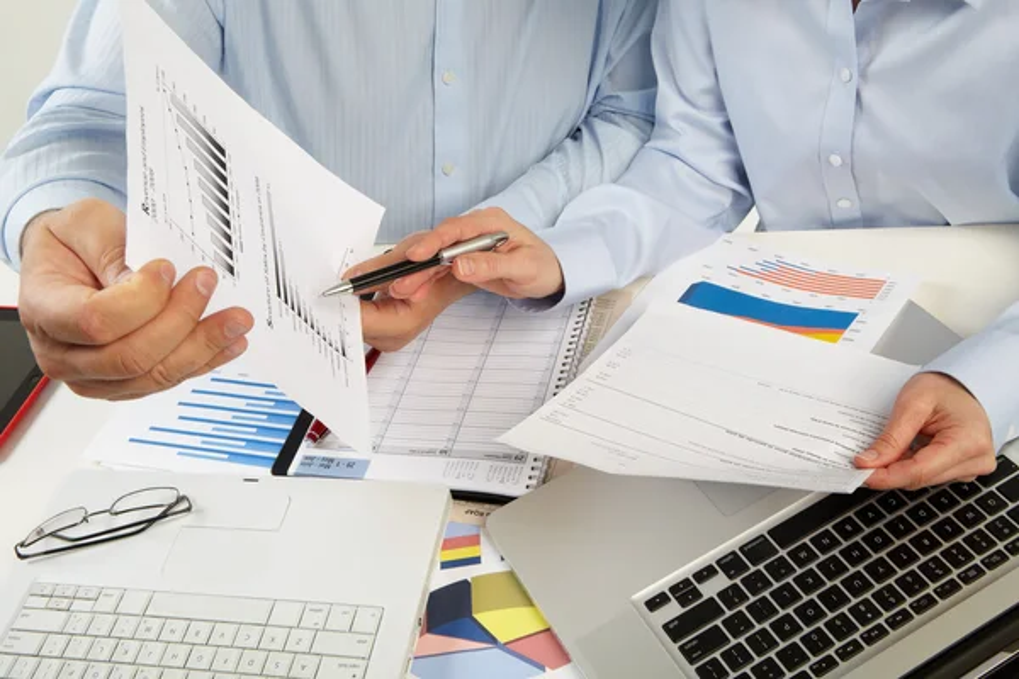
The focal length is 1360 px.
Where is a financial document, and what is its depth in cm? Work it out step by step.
Position in the image: (719, 406)
Edge pixels: (501, 440), (892, 403)
Size in pixels = sqrt((892 - 501)^2 + (440 - 403)^2) = 393 px
True size ≈ 25.7 cm
Distance = focal length * true size / size in pixels = 1360 * 25.7 / 393 = 88.9 cm
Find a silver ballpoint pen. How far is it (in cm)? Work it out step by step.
Position in the image: (416, 265)
Edge pixels: (323, 296), (508, 236)
Size in pixels = sqrt((508 - 323)^2 + (296 - 236)^2) = 194 px
True size ≈ 12.6 cm
Distance = focal length * true size / size in pixels = 1360 * 12.6 / 194 = 88.3 cm
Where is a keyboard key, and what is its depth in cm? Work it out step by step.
Position in the image: (817, 518)
Edge pixels: (775, 540), (873, 491)
Size in pixels = sqrt((873 - 775)^2 + (540 - 491)^2) = 110 px
True size ≈ 6.8 cm
Distance = focal length * true size / size in pixels = 1360 * 6.8 / 110 = 84.1 cm
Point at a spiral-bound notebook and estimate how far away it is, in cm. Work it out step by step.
Position in the image: (457, 403)
Edge pixels: (281, 474), (586, 325)
Size in pixels = sqrt((586 - 281)^2 + (474 - 325)^2) = 339 px
True size ≈ 24.1 cm
Distance = focal length * true size / size in pixels = 1360 * 24.1 / 339 = 96.7 cm
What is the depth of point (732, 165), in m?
1.199
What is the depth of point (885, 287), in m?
1.017
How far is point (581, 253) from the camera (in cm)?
102.7
